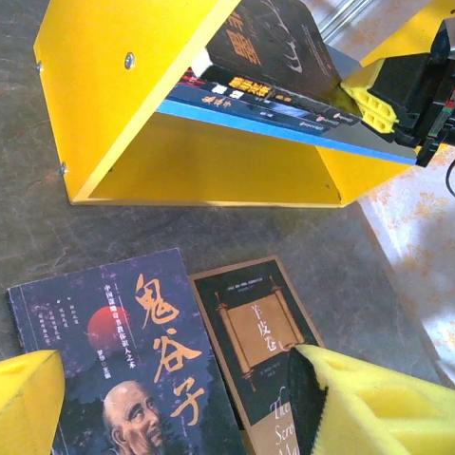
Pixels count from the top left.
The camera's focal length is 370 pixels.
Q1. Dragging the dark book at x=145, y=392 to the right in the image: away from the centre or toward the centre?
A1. toward the centre

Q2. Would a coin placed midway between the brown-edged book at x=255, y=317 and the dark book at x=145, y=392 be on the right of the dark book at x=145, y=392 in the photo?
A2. yes

